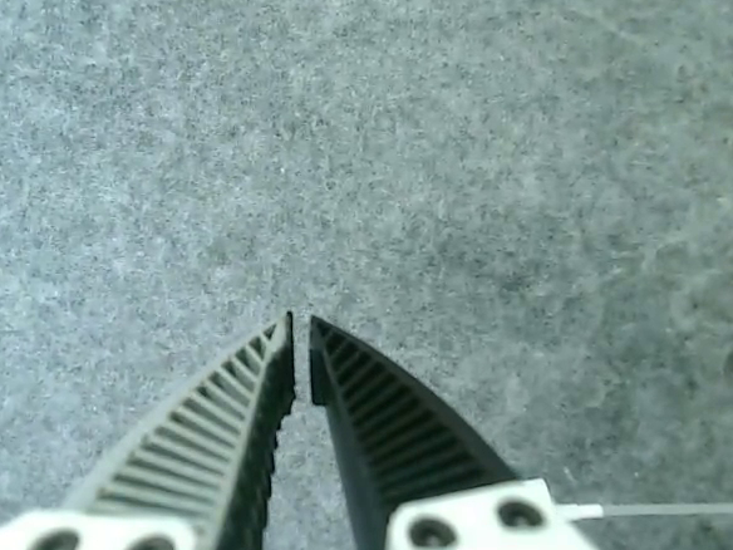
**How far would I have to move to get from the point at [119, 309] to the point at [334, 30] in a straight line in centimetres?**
13.6 centimeters.

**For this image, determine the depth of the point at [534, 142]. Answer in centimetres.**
21.2 centimeters.

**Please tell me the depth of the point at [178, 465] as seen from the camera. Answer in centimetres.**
8.7 centimeters.

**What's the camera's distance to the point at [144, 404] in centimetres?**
21.8 centimeters.

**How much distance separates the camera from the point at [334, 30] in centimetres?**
21.7 centimeters.

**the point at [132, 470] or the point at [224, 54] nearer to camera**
The point at [132, 470].

